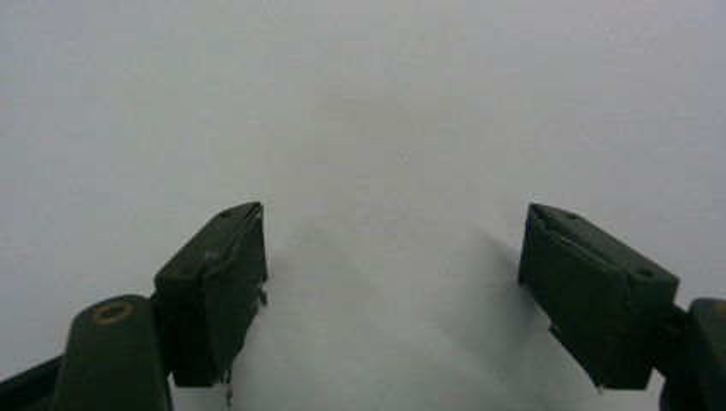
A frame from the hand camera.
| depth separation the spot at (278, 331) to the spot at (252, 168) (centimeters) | 2.5 |
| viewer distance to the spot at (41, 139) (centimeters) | 12.7 |
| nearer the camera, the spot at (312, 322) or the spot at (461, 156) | spot at (312, 322) |
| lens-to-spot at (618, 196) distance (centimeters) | 12.0 |
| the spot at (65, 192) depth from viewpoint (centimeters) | 11.7 |
